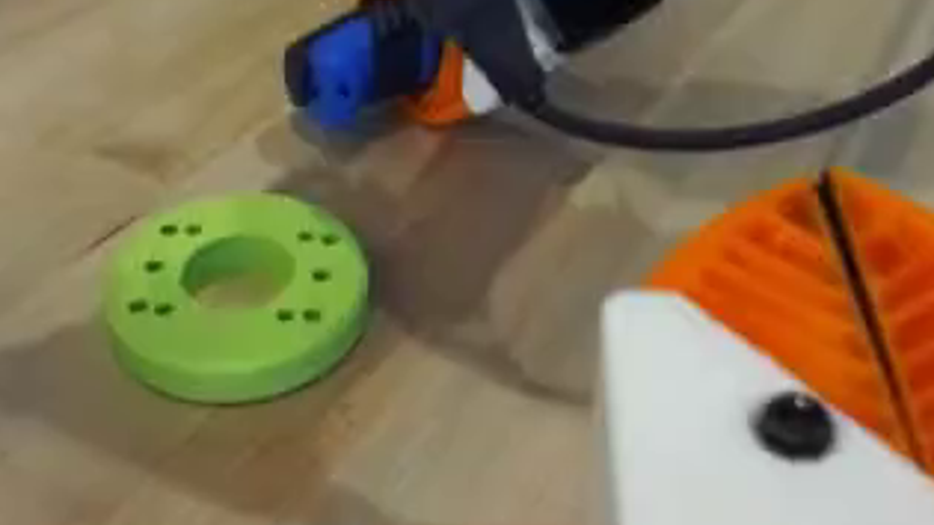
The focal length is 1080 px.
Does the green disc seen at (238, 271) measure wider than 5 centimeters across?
yep
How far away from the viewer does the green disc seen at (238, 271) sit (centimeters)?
39 centimeters
